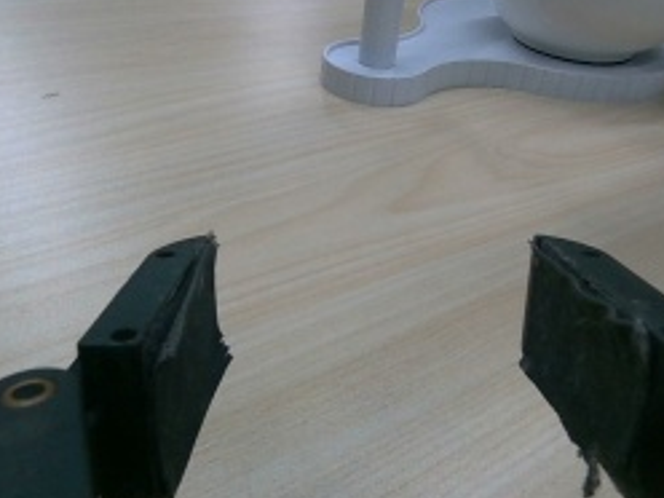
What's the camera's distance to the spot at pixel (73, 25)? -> 35.4 centimeters
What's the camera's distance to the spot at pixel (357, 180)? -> 24.1 centimeters
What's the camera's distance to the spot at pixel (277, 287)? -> 18.5 centimeters
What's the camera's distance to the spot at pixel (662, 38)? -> 31.7 centimeters
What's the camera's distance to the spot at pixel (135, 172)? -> 23.0 centimeters
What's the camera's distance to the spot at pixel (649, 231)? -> 23.0 centimeters
